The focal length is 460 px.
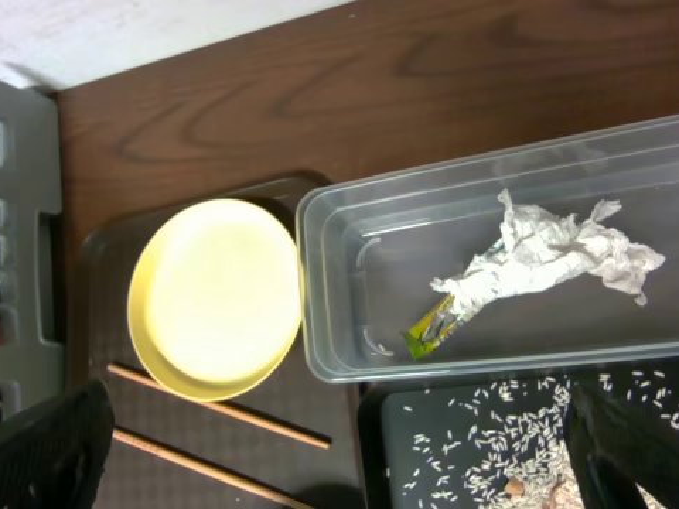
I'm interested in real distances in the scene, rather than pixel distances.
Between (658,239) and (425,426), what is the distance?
22.4 centimetres

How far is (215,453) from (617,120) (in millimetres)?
442

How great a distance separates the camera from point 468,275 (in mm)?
325

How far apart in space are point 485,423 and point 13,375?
17.00 inches

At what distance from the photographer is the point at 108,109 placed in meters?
0.541

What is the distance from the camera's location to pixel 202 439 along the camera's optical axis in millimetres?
415

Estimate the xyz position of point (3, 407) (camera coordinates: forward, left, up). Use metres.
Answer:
(0.419, 0.313, -0.143)

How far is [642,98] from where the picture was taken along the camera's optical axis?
1.207ft

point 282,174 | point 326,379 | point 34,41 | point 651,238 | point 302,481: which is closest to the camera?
point 326,379

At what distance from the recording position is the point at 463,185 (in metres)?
0.334

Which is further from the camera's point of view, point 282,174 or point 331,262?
point 282,174

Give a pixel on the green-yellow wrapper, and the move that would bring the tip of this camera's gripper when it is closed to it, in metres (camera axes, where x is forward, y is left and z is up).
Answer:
[433, 328], offset (0.244, -0.071, -0.020)

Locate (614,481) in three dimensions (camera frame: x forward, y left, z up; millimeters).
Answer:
(85, -51, -42)

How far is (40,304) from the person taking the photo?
18.45 inches

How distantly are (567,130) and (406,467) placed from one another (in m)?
0.302

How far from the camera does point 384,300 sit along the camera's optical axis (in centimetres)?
38.9

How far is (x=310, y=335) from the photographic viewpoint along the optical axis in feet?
0.987

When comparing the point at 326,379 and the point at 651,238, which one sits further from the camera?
the point at 651,238

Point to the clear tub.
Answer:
(337,212)

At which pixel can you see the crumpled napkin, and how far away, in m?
[549,255], 0.315 m
